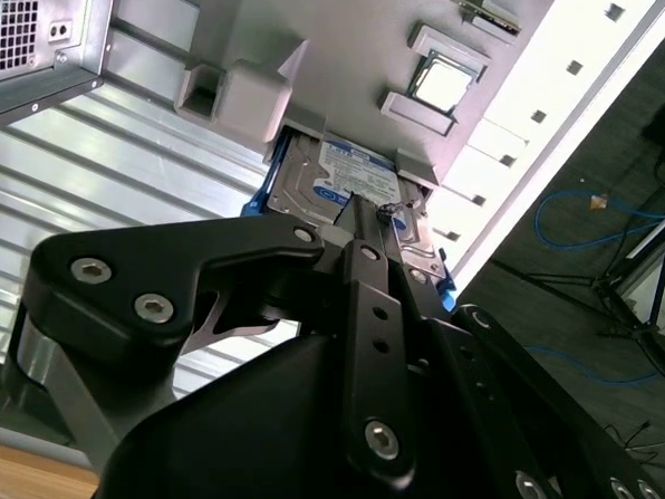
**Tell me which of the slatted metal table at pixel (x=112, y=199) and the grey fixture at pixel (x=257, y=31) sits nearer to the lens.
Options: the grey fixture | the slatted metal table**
the grey fixture

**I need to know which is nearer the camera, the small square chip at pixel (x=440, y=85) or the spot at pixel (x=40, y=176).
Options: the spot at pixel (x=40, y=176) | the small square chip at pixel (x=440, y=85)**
the small square chip at pixel (x=440, y=85)

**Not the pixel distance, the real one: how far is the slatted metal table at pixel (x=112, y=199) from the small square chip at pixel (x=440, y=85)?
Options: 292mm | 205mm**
292mm

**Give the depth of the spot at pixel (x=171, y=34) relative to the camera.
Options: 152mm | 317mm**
317mm

